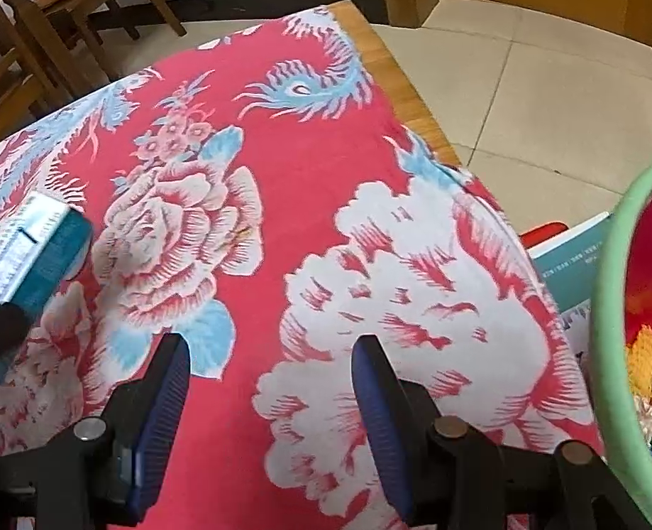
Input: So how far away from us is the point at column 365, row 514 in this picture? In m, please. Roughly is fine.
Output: 0.14 m
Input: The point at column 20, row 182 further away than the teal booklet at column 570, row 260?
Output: no
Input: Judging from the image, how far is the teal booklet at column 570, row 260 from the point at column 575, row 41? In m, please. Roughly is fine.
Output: 1.01 m
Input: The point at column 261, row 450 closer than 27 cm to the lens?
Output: yes
